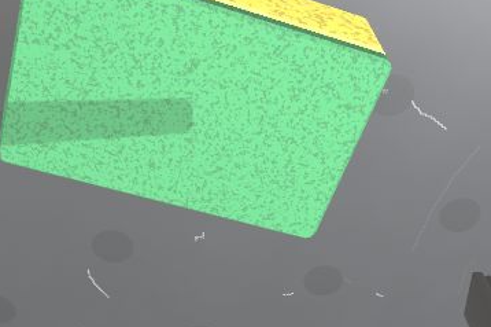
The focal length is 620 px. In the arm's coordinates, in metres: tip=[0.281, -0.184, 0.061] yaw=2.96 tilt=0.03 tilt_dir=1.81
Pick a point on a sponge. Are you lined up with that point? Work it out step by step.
Sponge: pixel (185, 83)
Where the gripper would land: (207, 99)
Offset right in the image ≈ -0.005 m
Offset up in the image ≈ 0.004 m
Image right, in the arm's axes = (cos(yaw), sin(yaw)) = (cos(2.96), sin(2.96)) = (-0.984, 0.181)
Image up, in the arm's axes = (-sin(yaw), cos(yaw)) = (-0.181, -0.984)
Move = offset right · image right + offset up · image up = -0.005 · (-0.984, 0.181) + 0.004 · (-0.181, -0.984) = (0.004, -0.005) m
New position = tip + move = (0.281, -0.184) + (0.004, -0.005) = (0.285, -0.189) m
Distance to move = √(0.004² + (-0.005)²) = 0.006 m
Lined up (within 0.02 m)? 0.006 < 0.02, so yes
